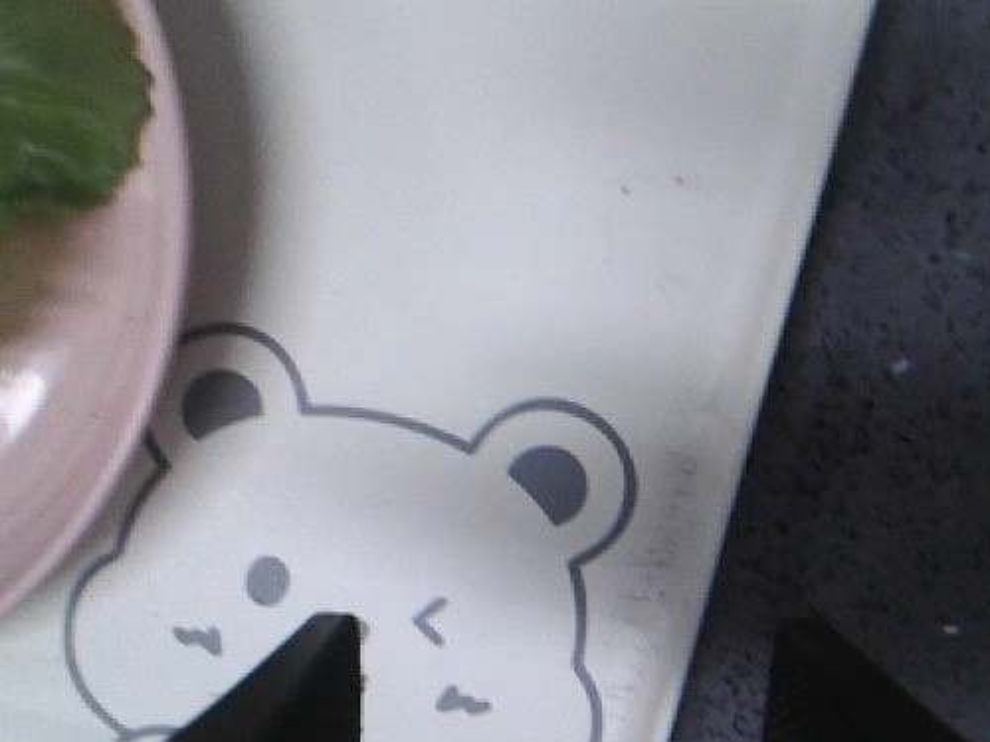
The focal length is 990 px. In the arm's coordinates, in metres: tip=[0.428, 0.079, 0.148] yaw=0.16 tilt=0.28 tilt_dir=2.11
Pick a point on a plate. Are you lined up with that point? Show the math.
Plate: at (70, 301)
Where the gripper would land: (604, 553)
Error right in the image ≈ -0.104 m
Error up in the image ≈ 0.047 m
Image right, in the arm's axes = (cos(yaw), sin(yaw)) = (cos(0.16), sin(0.16)) = (0.987, 0.159)
Image up, in the arm's axes = (-sin(yaw), cos(yaw)) = (-0.159, 0.987)
Move = error right × image right + error up × image up = -0.104 × (0.987, 0.159) + 0.047 × (-0.159, 0.987) = (-0.110, 0.030) m
Target = tip + move = (0.428, 0.079) + (-0.110, 0.030) = (0.318, 0.109) m
Length of the move = √((-0.110)² + 0.030²) = 0.114 m
Lined up (within 0.02 m)? 0.114 ≥ 0.02, so no
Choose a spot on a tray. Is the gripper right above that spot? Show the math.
Tray: at (501, 232)
Where the gripper would land: (604, 553)
Error right in the image ≈ -0.021 m
Error up in the image ≈ 0.063 m
Image right, in the arm's axes = (cos(yaw), sin(yaw)) = (cos(0.16), sin(0.16)) = (0.987, 0.159)
Image up, in the arm's axes = (-sin(yaw), cos(yaw)) = (-0.159, 0.987)
Move = error right × image right + error up × image up = -0.021 × (0.987, 0.159) + 0.063 × (-0.159, 0.987) = (-0.031, 0.059) m
Target = tip + move = (0.428, 0.079) + (-0.031, 0.059) = (0.397, 0.138) m
Length of the move = √((-0.031)² + 0.059²) = 0.067 m
Lined up (within 0.02 m)? 0.067 ≥ 0.02, so no
